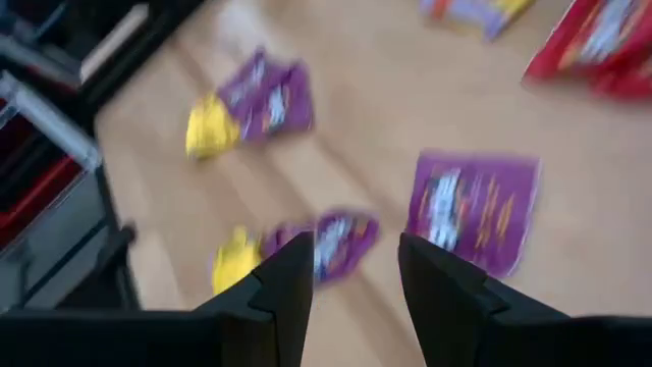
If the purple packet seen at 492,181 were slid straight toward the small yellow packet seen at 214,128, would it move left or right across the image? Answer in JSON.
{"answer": "left"}
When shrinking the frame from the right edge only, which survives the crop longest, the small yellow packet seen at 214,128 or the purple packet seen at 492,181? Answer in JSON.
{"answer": "the small yellow packet"}
